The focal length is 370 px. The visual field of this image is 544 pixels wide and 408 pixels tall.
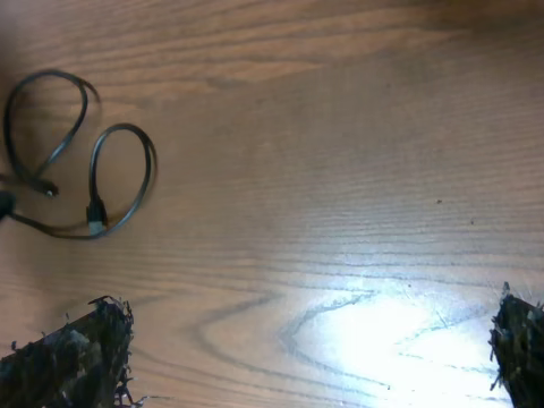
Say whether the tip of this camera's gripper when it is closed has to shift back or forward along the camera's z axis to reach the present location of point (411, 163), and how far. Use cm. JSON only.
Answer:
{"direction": "forward", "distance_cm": 16.5}

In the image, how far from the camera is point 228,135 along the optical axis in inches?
12.60

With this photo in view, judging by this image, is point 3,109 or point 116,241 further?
point 3,109

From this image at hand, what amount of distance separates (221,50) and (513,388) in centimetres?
30.6

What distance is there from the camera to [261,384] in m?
0.333

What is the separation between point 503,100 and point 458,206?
77 mm

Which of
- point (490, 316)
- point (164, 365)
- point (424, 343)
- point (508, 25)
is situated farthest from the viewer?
point (164, 365)

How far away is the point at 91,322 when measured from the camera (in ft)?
0.279

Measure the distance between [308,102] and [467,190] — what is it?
0.135 meters

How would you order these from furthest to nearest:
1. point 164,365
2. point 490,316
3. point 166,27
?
point 164,365 → point 166,27 → point 490,316

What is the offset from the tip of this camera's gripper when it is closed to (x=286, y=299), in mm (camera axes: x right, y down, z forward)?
(5, 47, 219)

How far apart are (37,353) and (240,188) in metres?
0.253

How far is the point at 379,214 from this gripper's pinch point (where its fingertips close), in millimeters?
195

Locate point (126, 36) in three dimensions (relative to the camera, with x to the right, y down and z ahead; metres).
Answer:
(-0.135, -0.157, 0.354)

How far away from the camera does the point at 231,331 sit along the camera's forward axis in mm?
340

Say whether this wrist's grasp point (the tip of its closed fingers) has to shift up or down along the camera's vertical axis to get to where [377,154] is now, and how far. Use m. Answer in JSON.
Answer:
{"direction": "up", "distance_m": 0.071}

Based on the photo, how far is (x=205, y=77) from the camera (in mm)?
323

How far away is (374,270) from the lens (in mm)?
279

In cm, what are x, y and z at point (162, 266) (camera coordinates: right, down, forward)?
(-10.5, 6.1, 36.6)

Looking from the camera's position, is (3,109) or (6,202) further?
(3,109)

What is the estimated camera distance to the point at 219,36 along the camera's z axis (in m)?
0.314

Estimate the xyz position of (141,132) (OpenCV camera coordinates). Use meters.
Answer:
(-0.123, -0.068, 0.359)

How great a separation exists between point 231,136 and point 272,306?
0.494 ft

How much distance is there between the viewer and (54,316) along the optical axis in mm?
439

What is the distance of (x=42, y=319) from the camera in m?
0.449

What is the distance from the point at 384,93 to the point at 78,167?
1.036 ft
